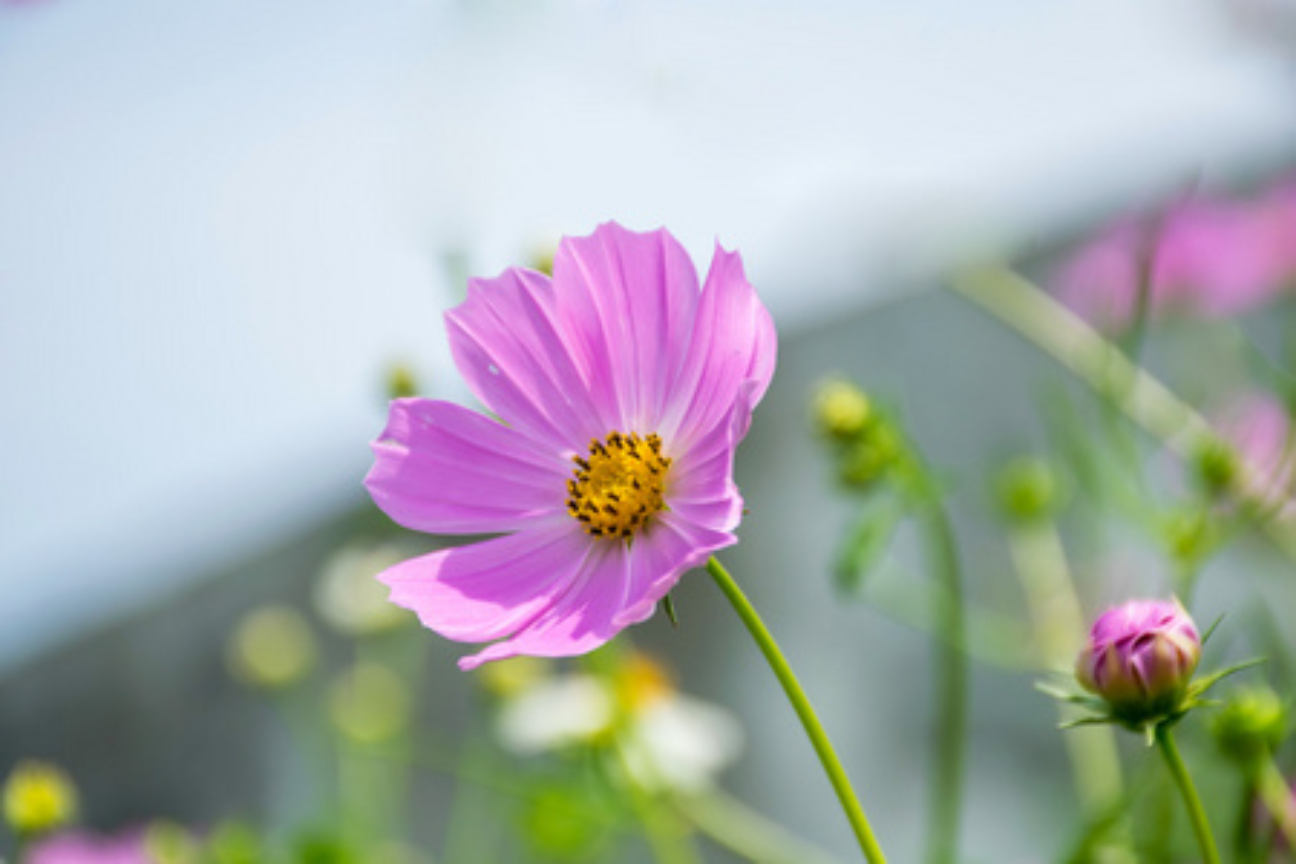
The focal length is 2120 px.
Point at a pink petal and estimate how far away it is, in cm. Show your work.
Position in the image: (491, 583)
Opposite edges: (396, 603), (588, 554)
Size in the image = √((588 − 396)² + (603 − 554)²) = 198 px
Physical size ≈ 2.9 cm
Distance = focal length × physical size / size in the image = 2120 × 2.9 / 198 = 31.1 cm
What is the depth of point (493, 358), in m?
0.326
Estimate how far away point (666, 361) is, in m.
0.314
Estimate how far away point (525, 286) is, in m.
0.321
